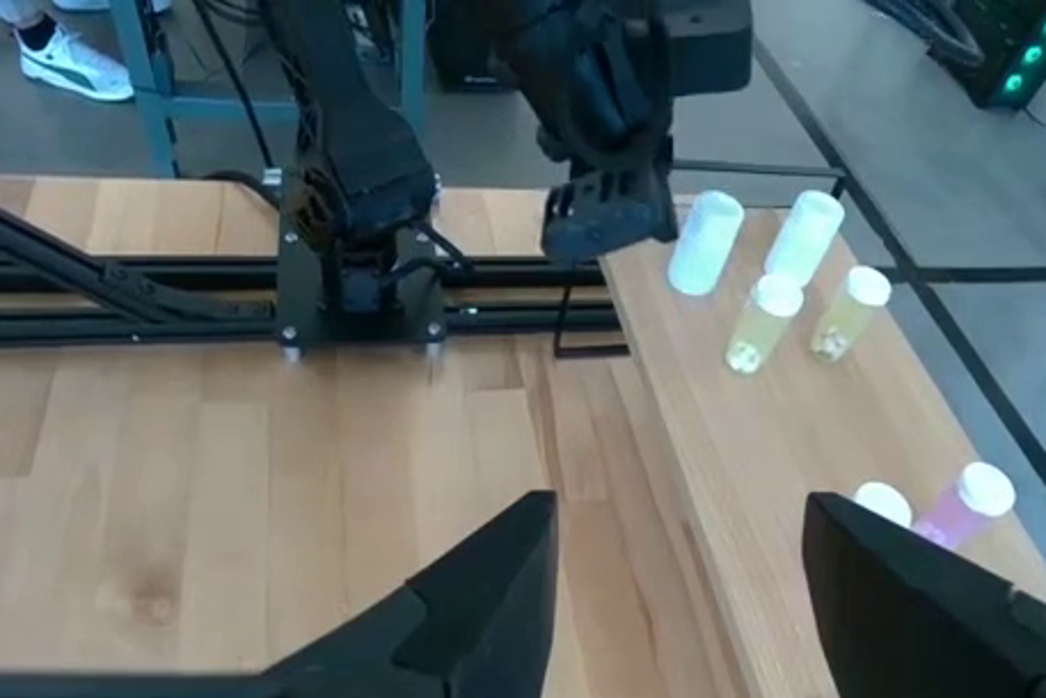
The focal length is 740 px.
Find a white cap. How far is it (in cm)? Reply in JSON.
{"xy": [987, 493], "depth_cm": 35.9}
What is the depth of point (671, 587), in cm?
51.8
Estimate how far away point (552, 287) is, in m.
0.665
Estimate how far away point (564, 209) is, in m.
0.342
